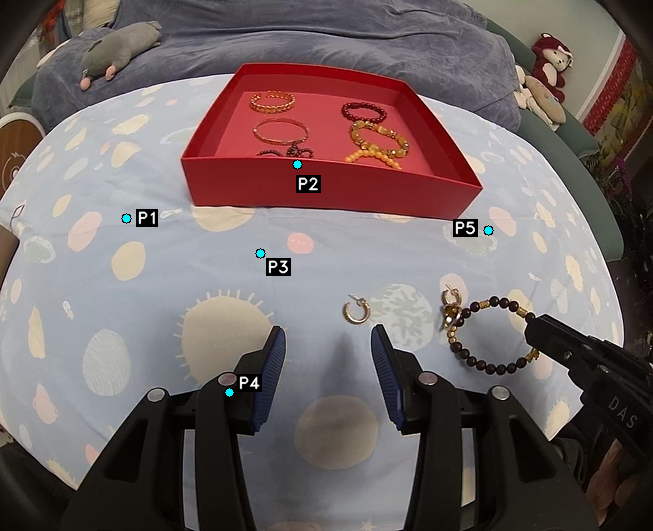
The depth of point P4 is 3 in.
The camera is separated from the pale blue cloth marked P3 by 7 in.
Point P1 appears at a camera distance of 6 in.
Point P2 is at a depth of 6 in.
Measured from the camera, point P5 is 9 in away.
